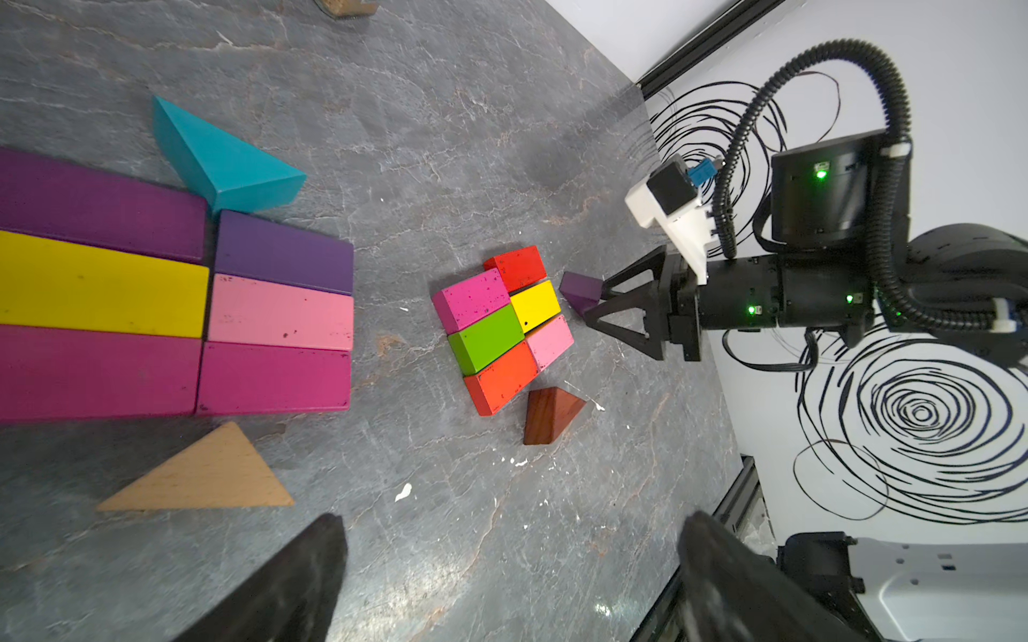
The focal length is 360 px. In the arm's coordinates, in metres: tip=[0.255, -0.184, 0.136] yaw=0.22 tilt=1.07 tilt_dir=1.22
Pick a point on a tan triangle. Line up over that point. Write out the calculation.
Tan triangle: pixel (205, 478)
Where the gripper would land: (330, 500)
Gap right in the picture ≈ -0.055 m
Gap up in the picture ≈ 0.010 m
Picture right, in the arm's axes = (cos(yaw), sin(yaw)) = (cos(0.22), sin(0.22)) = (0.976, 0.218)
Picture up, in the arm's axes = (-sin(yaw), cos(yaw)) = (-0.218, 0.976)
Move = gap right × picture right + gap up × picture up = -0.055 × (0.976, 0.218) + 0.010 × (-0.218, 0.976) = (-0.056, -0.002) m
Goal = tip + move = (0.255, -0.184) + (-0.056, -0.002) = (0.199, -0.186) m
Distance to move = √((-0.056)² + (-0.002)²) = 0.056 m
Lined up before moving (within 0.02 m)? 0.056 ≥ 0.02, so no
